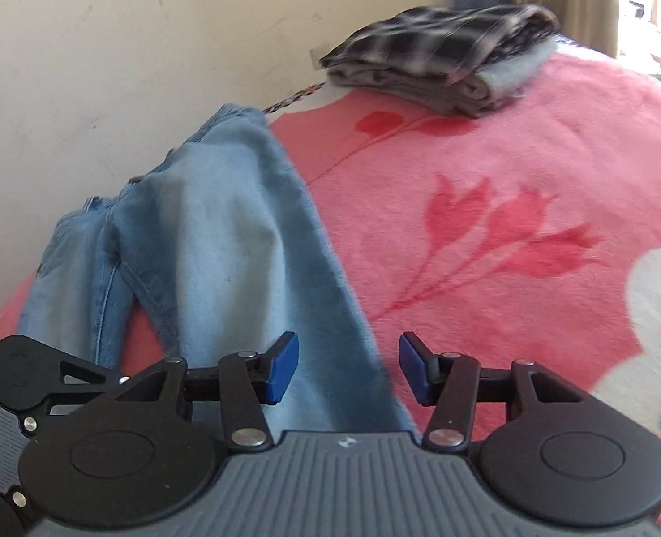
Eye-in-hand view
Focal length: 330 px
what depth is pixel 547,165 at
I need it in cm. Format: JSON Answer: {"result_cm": 21.5}
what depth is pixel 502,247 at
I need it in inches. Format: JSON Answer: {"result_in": 7.0}
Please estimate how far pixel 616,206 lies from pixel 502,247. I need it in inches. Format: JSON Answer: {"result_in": 4.4}
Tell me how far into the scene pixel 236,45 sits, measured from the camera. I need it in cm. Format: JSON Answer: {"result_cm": 88.0}
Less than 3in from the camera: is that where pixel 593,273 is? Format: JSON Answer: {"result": false}
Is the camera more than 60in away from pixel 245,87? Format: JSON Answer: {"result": false}
